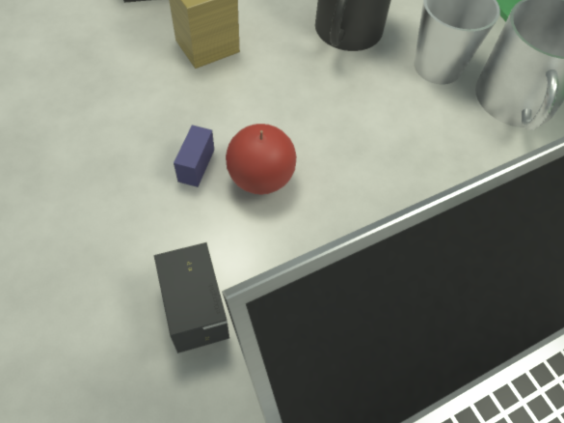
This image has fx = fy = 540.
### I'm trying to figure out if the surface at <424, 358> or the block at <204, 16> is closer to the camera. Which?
The surface at <424, 358>

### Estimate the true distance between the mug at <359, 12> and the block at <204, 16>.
16.8 cm

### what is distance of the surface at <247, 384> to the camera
43.5 cm

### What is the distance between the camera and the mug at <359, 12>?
58.6 cm

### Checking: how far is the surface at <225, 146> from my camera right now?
55.6 cm

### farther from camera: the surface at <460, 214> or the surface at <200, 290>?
The surface at <200, 290>

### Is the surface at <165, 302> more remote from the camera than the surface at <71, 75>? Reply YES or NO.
NO

